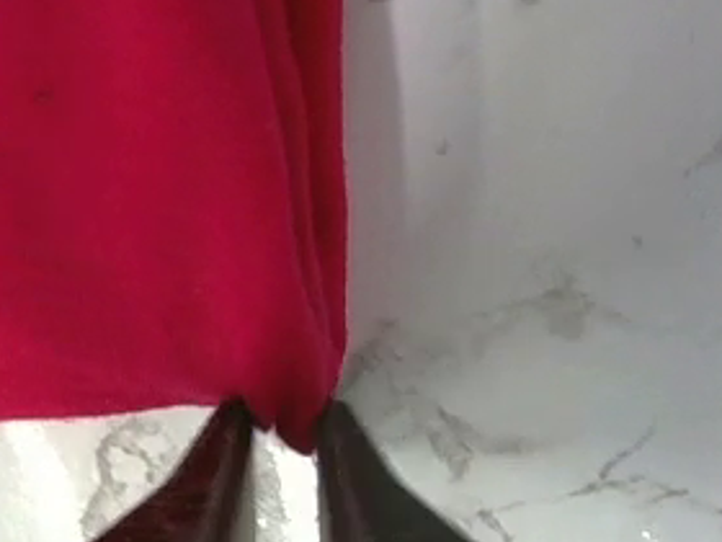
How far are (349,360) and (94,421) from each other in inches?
1.88

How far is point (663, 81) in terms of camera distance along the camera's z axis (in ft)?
0.38

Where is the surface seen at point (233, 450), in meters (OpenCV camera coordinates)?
(-0.017, 0.023, 0.130)

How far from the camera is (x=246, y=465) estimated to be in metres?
0.14

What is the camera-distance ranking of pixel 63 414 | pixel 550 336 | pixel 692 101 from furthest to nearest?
1. pixel 63 414
2. pixel 550 336
3. pixel 692 101

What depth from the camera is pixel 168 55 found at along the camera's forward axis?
123mm

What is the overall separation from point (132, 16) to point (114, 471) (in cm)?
8.2

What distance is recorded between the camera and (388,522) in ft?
0.33

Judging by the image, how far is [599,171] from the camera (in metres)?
0.12

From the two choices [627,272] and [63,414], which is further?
[63,414]

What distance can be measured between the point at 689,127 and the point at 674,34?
0.01 m

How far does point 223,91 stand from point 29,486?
0.09 meters

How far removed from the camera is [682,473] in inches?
5.67

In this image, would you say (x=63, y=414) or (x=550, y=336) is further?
(x=63, y=414)

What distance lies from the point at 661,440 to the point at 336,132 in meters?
0.06

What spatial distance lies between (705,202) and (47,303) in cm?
9.2

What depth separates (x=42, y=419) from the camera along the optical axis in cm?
16.2

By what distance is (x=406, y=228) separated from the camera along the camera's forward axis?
133mm

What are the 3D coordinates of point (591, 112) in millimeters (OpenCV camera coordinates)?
(27, -19, 120)

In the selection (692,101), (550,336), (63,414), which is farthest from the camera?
(63,414)

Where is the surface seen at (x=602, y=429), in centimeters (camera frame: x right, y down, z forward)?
(3.4, 2.2, 14.3)

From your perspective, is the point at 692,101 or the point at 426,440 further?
the point at 426,440

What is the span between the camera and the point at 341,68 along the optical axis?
4.80 inches
